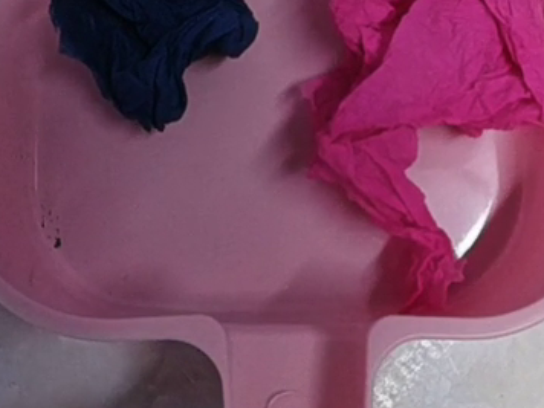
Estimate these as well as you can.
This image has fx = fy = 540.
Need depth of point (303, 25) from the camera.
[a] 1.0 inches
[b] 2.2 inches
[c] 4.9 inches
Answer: [c]
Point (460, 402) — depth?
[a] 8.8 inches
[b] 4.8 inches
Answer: [b]
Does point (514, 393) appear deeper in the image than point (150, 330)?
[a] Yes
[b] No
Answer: [a]
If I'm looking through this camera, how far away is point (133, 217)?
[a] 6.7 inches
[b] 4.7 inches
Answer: [b]
